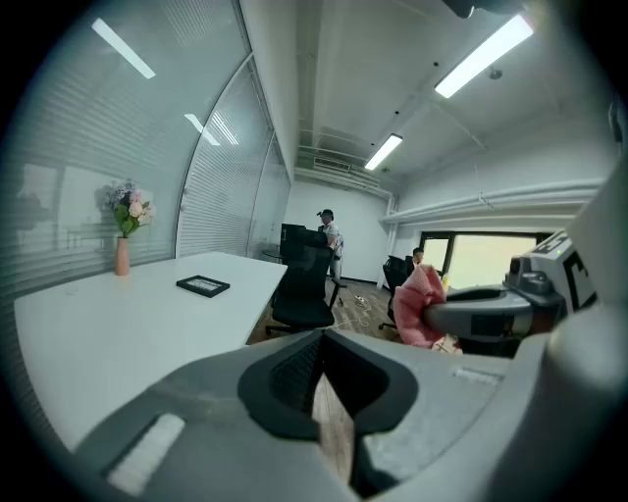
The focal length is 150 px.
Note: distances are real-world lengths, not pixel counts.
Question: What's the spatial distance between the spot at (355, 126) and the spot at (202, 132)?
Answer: It comes to 289.0 cm.

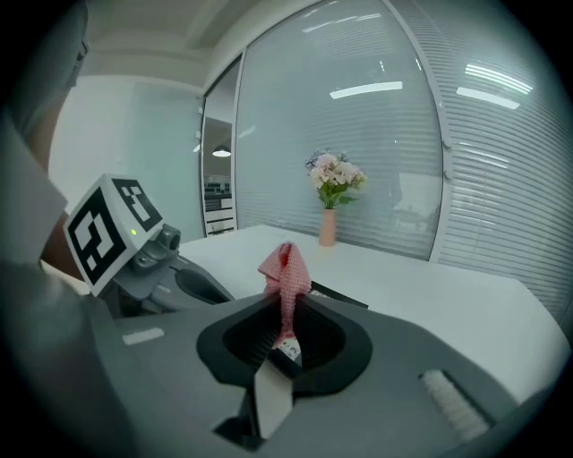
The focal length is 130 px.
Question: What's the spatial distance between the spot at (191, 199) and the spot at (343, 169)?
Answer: It comes to 164.5 cm.

